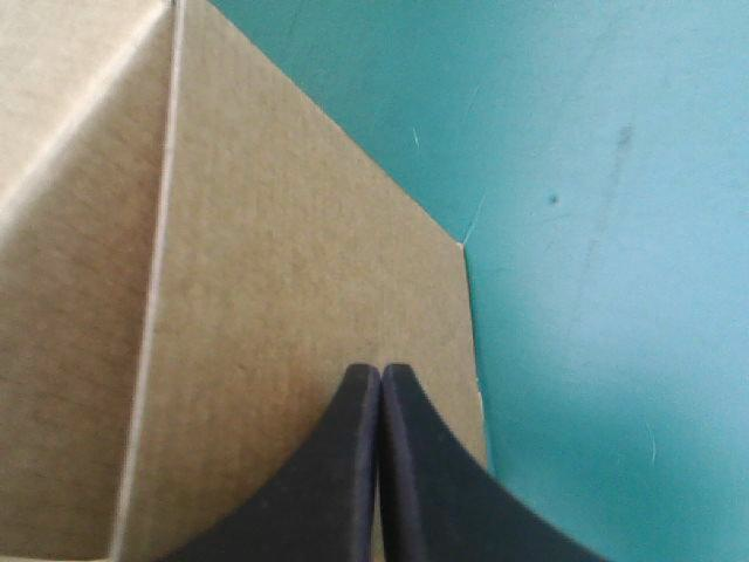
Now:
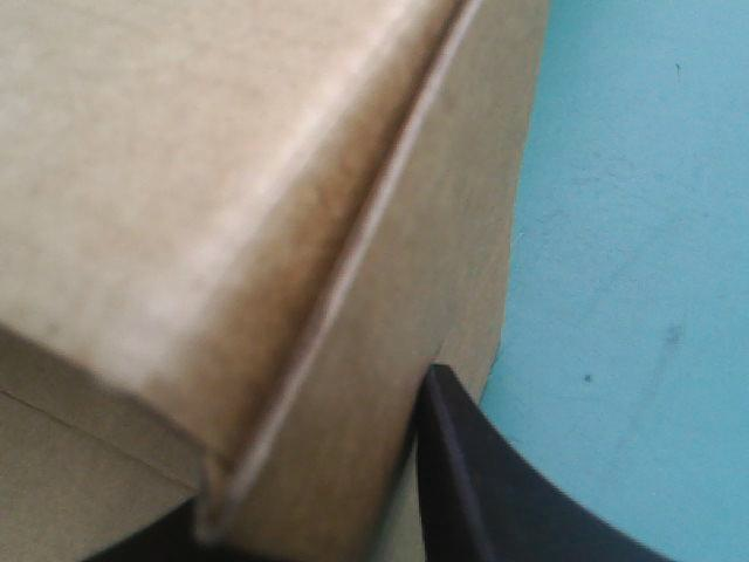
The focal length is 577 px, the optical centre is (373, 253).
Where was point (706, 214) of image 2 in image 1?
[641, 10]
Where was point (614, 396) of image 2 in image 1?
[580, 207]
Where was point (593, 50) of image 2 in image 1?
out of view
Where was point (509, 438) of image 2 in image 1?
[498, 269]
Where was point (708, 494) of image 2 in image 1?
[674, 266]
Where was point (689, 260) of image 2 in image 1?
[631, 60]
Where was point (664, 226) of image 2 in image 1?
[602, 35]
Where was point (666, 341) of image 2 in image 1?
[619, 144]
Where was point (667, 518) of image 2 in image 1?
[641, 295]
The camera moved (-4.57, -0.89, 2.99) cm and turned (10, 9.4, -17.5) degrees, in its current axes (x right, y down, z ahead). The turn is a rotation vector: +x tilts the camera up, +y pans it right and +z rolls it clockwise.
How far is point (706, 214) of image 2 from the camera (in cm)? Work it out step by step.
In image 1: (641, 10)
Lens distortion: small
Without the rotation = (641, 10) rotated by (-10, -9.4, 17.5) degrees = (564, 199)
Disparity in x = 564 - 706 = -142 px
Pixels from centre = 564 - 373 = 191 px
Depth = (focal length × move right - pixels from centre × move ahead) / disparity = (577 × (-4.57) - 191 × 2.99) / (-142) = (-2636.89 - 571.09) / (-142) = -3207.98 / (-142) = 22.6 cm
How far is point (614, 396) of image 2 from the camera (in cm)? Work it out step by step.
In image 1: (580, 207)
Lens distortion: small
Without the rotation = (580, 207) rotated by (-10, -9.4, 17.5) degrees = (470, 355)
Disparity in x = 470 - 614 = -144 px
Pixels from centre = 470 - 373 = 97 px
Depth = (focal length × move right - pixels from centre × move ahead) / disparity = (577 × (-4.57) - 97 × 2.99) / (-144) = (-2636.89 - 290.03) / (-144) = -2926.92 / (-144) = 20.3 cm
